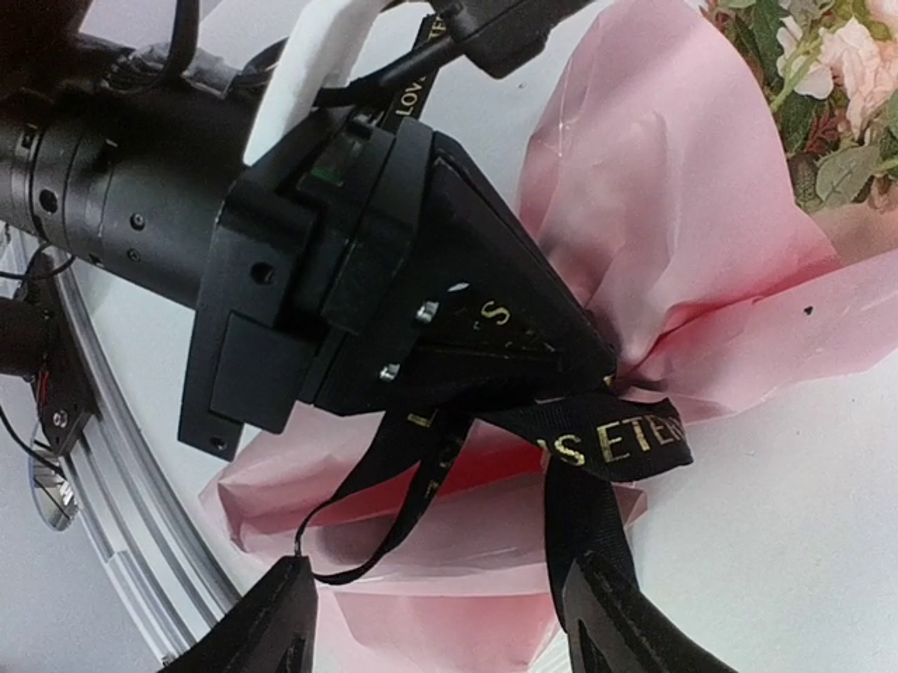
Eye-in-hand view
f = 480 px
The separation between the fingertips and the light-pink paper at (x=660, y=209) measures 11.3 cm.
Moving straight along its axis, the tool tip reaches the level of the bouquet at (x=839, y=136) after 12.0 cm.
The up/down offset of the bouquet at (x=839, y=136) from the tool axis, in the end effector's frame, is 10.1 cm up.
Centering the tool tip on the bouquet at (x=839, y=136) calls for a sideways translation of 18.4 cm right.
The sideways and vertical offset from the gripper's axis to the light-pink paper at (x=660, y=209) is 6.2 cm right and 6.4 cm up.
